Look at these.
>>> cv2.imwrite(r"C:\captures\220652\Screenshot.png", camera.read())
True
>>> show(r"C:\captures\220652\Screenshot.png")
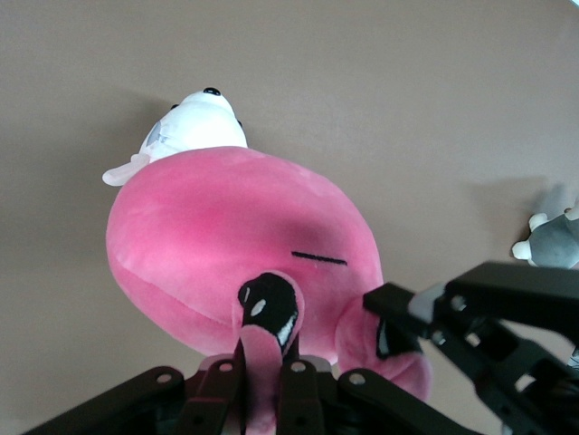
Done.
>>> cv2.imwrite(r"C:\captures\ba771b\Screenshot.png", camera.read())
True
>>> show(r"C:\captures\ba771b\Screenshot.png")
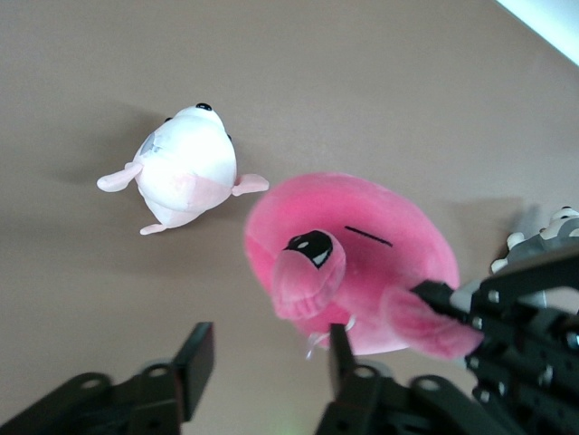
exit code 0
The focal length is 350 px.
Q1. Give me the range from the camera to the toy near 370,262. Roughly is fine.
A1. 27 centimetres

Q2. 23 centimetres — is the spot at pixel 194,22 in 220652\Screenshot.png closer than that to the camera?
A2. Nope

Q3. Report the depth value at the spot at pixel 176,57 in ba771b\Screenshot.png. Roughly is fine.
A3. 45 centimetres

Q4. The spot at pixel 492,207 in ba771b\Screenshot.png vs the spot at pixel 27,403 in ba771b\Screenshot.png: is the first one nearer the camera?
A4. Nope

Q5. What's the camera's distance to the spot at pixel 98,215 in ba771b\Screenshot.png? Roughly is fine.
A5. 46 centimetres

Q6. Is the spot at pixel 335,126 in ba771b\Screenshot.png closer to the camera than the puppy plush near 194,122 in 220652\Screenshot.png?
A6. Nope

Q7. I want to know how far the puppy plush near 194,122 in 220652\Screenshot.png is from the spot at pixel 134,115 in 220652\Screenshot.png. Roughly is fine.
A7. 17 centimetres

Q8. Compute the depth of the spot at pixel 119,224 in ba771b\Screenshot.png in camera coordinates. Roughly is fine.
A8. 47 centimetres

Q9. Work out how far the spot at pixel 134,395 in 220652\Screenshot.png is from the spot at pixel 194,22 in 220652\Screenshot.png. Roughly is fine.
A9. 44 centimetres

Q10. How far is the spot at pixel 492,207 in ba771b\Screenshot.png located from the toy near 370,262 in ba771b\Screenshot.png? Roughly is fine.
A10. 60 centimetres

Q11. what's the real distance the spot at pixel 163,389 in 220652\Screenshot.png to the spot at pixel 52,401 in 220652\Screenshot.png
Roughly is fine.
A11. 52 centimetres

